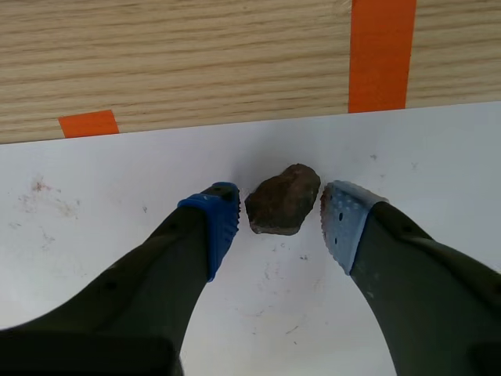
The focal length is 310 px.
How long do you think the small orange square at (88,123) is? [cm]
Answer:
2.0 centimeters
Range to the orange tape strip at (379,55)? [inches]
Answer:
4.0 inches
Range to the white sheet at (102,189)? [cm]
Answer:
11.8 centimeters
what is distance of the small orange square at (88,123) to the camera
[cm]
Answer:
10.9 centimeters
